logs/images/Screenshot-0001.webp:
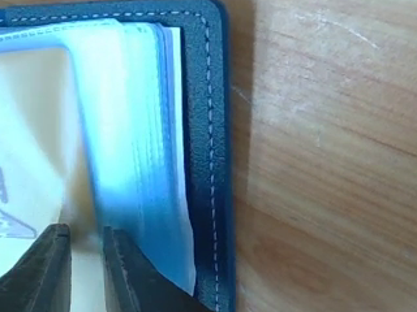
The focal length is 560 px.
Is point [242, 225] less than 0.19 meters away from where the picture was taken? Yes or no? yes
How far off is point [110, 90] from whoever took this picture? It's roughly 0.131 meters from the lens.
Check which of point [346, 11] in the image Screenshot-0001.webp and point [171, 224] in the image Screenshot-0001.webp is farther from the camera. Point [171, 224] in the image Screenshot-0001.webp sits farther back.
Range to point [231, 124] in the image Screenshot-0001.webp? Point [231, 124] in the image Screenshot-0001.webp sits about 0.126 meters away.
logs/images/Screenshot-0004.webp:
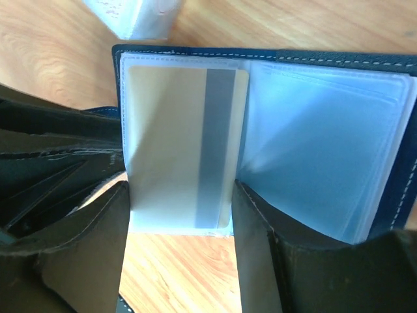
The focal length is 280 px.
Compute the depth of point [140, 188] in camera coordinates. Depth: 0.139 meters.
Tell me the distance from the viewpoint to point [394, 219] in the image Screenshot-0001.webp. About 0.118 meters.
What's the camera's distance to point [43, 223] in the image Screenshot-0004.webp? That's 0.143 meters.
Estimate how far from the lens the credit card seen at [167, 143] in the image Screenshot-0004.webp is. It's 0.132 meters away.
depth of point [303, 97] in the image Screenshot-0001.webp Roughly 0.120 meters from the viewpoint.
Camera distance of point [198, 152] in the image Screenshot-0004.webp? Roughly 0.136 meters.
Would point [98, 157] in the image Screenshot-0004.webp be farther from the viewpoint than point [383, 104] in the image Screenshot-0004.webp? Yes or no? yes
